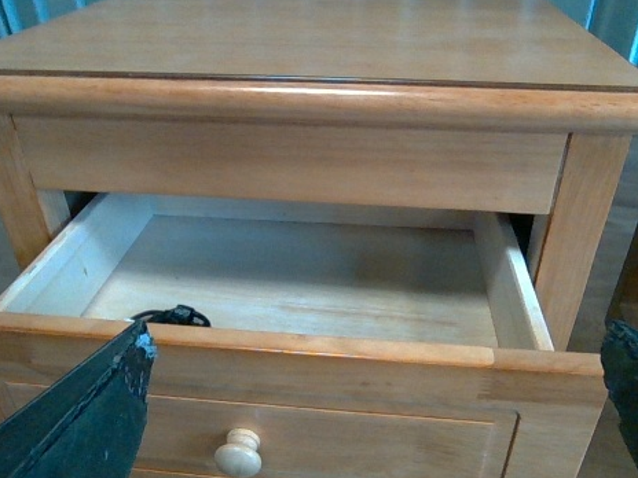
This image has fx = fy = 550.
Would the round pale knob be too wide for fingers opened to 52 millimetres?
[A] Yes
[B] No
B
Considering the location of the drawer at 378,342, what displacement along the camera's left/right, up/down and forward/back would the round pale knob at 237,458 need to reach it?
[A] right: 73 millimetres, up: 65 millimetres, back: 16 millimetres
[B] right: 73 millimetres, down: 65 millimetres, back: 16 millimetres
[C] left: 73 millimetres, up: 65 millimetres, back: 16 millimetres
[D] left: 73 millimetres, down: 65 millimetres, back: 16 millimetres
A
